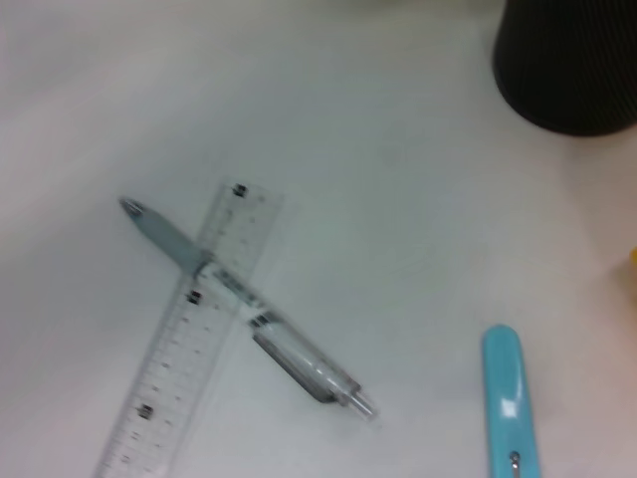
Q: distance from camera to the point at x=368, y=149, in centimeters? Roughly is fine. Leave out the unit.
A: 28
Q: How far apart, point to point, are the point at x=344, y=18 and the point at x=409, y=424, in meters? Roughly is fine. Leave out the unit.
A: 0.19
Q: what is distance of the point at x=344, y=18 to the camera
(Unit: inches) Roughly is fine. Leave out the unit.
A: 12
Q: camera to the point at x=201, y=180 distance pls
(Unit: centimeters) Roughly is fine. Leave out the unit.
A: 28
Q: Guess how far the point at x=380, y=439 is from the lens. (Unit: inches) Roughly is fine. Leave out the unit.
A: 9
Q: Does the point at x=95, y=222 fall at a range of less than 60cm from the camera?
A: Yes
